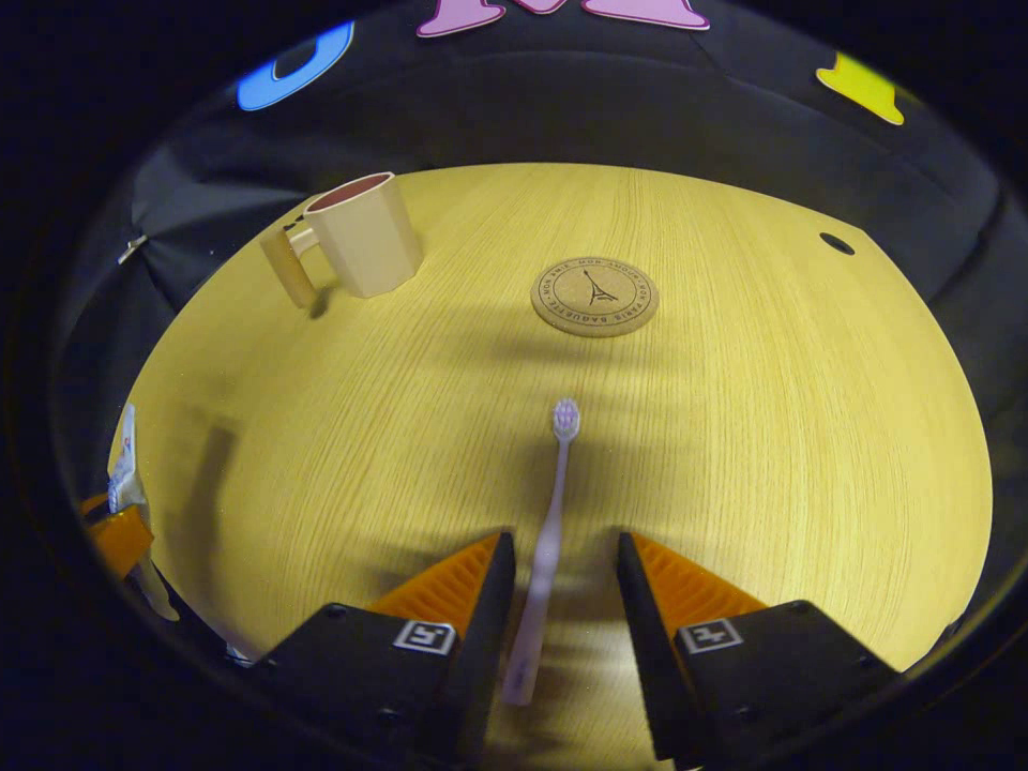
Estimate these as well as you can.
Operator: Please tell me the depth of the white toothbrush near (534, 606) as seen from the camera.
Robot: 0.133 metres
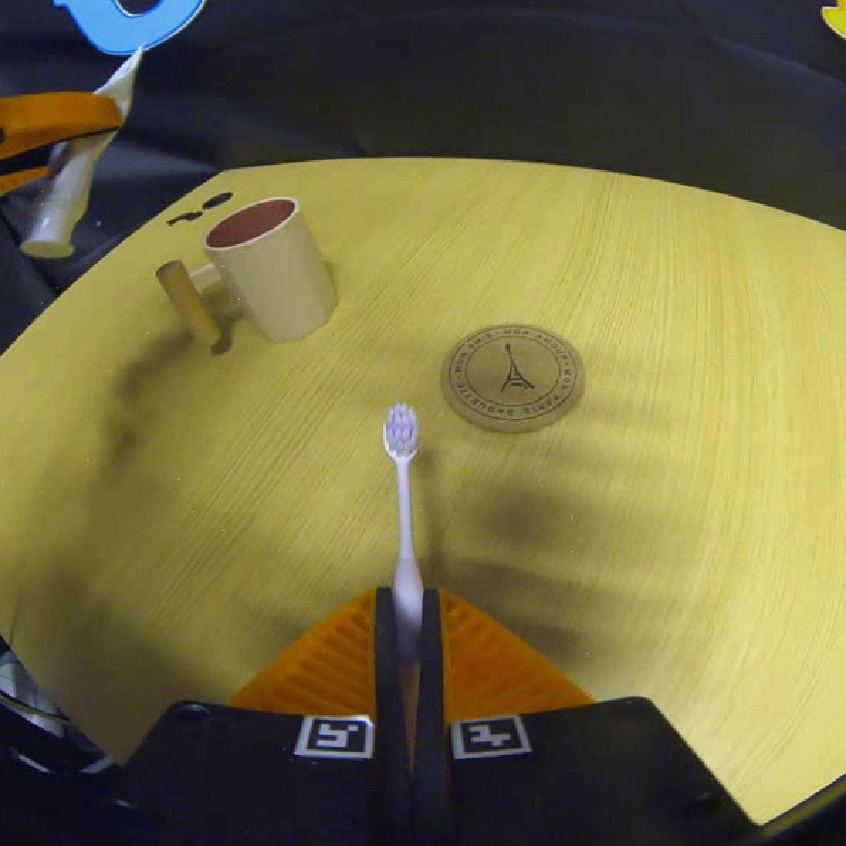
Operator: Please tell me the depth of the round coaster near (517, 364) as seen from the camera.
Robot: 0.292 metres
